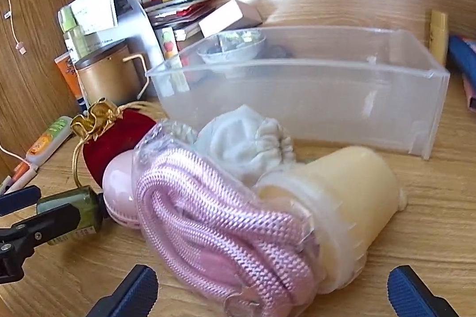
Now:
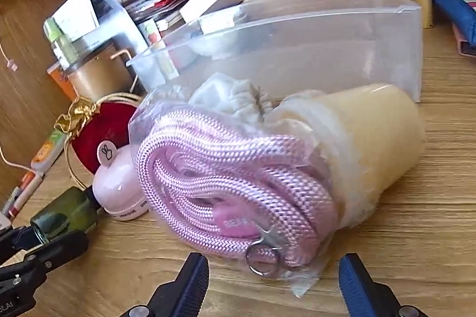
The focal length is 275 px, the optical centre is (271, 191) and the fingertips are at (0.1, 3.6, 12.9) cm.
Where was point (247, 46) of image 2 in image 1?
[262, 73]
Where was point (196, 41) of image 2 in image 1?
[213, 65]
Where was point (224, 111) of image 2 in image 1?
[244, 152]
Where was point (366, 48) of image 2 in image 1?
[388, 102]
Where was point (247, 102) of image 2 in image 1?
[271, 145]
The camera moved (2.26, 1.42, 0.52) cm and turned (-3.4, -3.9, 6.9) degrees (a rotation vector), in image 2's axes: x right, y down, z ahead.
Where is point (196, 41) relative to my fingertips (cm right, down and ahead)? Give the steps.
Same point in image 1: (213, 65)
Lens distortion: too large to triangulate
Depth ≈ 19.0 cm
Right of the camera ≈ -6.0 cm
Down from the camera ≈ -12.0 cm
From the fingertips = (right, down, depth) − fingertips = (-6.0, -12.0, 19.0) − (0.1, 3.6, 12.9) = (-6.1, -15.6, 6.1) cm
Is that point where the fingertips would close? no
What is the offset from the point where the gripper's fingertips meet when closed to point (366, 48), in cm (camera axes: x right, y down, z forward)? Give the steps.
Same point in image 1: (388, 102)
Lens distortion: too large to triangulate
Depth ≈ 16.8 cm
Right of the camera ≈ 6.8 cm
Down from the camera ≈ -10.2 cm
From the fingertips = (right, down, depth) − fingertips = (6.8, -10.2, 16.8) − (0.1, 3.6, 12.9) = (6.7, -13.8, 3.9) cm
Is that point where the fingertips would close? no
